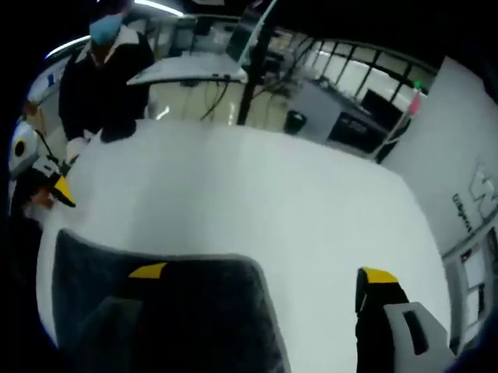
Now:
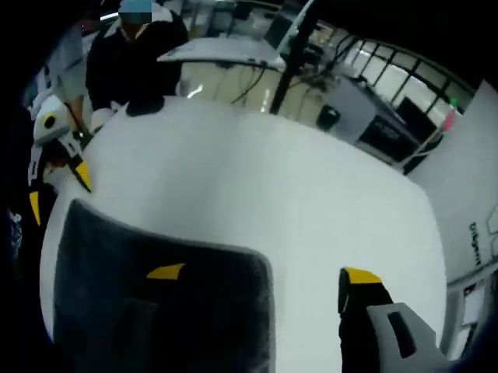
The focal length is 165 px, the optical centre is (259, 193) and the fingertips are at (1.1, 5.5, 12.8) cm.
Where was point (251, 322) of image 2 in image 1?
[251, 324]
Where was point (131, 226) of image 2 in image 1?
[119, 249]
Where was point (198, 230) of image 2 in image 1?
[184, 244]
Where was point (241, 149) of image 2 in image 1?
[215, 163]
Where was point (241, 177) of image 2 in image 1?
[219, 189]
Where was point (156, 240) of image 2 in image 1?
[145, 260]
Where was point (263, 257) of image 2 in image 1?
[253, 261]
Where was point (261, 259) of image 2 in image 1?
[250, 263]
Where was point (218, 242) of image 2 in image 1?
[205, 252]
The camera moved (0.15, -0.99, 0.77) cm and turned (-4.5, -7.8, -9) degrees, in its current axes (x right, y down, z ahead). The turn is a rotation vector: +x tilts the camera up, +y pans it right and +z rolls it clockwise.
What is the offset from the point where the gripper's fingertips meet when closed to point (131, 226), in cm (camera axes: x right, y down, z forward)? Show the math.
Same point in image 1: (119, 249)
Lens distortion: too large to triangulate
Depth: about 16.3 cm
Right of the camera: about -16.6 cm
Down from the camera: about 4.2 cm
From the fingertips = (right, down, depth) - fingertips = (-16.6, 4.2, 16.3) - (1.1, 5.5, 12.8) = (-17.7, -1.3, 3.5) cm
Between the fingers? no
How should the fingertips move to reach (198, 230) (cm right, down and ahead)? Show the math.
Same point in image 1: (184, 244)
Lens distortion: too large to triangulate
Depth: about 19.0 cm
Right of the camera: about -7.5 cm
Down from the camera: about 4.5 cm
From the fingertips = (right, down, depth) - fingertips = (-7.5, 4.5, 19.0) - (1.1, 5.5, 12.8) = (-8.6, -1.0, 6.2) cm
Between the fingers? no
